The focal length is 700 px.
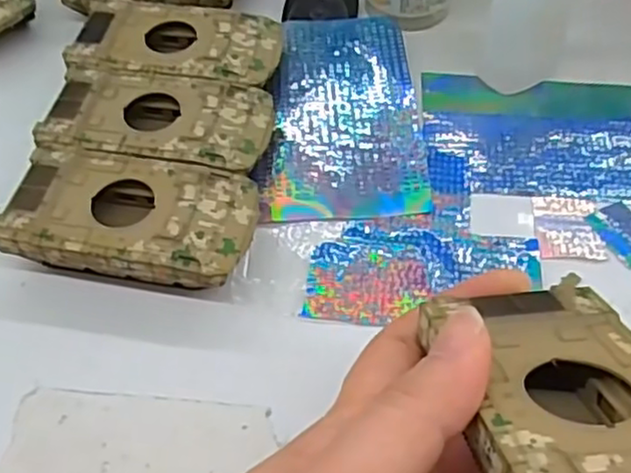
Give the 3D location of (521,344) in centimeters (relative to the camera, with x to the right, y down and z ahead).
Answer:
(5.2, 2.7, 17.6)

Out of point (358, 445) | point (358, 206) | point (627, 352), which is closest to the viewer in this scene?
point (358, 445)

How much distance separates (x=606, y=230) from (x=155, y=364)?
19.1 centimetres

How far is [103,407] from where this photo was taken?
0.838 ft

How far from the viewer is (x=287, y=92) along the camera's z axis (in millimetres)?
338

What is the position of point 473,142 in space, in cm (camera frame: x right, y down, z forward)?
(7.3, -4.4, 32.5)

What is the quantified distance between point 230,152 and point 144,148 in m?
0.036

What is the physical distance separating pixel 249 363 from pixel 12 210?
11.0 cm

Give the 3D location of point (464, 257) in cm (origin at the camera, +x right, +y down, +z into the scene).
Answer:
(6.1, 0.8, 28.7)

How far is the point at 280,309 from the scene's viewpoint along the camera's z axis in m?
0.275

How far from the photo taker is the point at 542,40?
1.110 ft

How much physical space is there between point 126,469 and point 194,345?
50 millimetres

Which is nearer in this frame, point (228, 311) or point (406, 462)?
point (406, 462)

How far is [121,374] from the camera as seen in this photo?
0.264 m

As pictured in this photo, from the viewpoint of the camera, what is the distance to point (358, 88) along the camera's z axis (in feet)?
1.113

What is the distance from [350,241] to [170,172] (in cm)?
7.9

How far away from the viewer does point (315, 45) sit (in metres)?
0.356

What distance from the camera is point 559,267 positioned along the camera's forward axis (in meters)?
0.283

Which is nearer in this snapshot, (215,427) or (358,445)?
(358,445)

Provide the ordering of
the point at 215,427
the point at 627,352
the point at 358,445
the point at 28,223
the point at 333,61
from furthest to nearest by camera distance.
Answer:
the point at 333,61 → the point at 28,223 → the point at 215,427 → the point at 627,352 → the point at 358,445

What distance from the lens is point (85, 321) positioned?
0.281 metres

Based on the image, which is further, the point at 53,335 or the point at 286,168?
the point at 286,168

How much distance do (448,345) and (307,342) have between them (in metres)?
0.115
